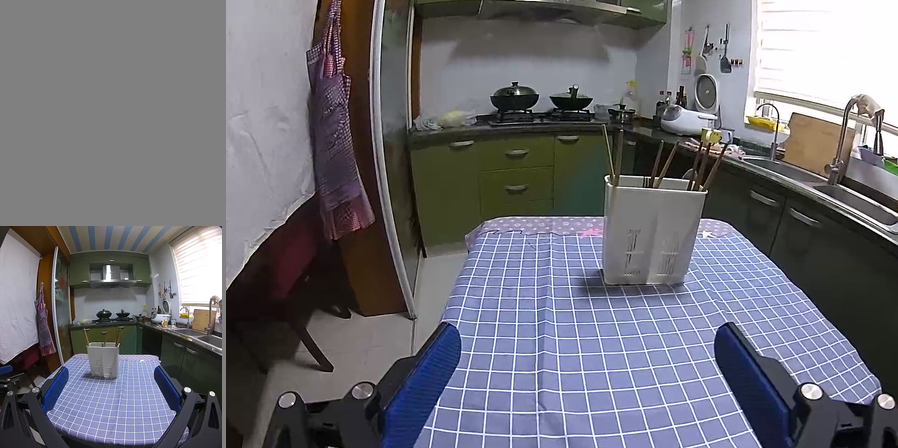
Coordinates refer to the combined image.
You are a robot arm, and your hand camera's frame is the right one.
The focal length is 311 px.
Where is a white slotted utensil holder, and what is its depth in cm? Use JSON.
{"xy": [655, 234], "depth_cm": 44.2}
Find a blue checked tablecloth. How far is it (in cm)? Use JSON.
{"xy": [590, 364], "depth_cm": 33.5}
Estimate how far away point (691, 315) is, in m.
0.418
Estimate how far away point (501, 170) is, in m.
1.790
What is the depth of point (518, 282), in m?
0.474
